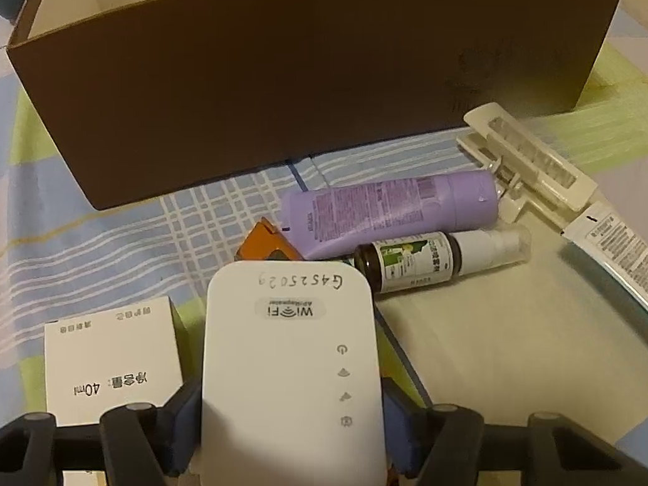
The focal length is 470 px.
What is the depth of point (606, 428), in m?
0.179
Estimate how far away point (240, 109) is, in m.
0.225
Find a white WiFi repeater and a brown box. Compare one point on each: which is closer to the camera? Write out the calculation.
White WiFi repeater: at (291, 379), depth ~ 13.9 cm
Brown box: at (194, 35), depth ~ 18.1 cm
Comparison: 13.9 < 18.1
Closer: white WiFi repeater
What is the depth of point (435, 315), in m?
0.215
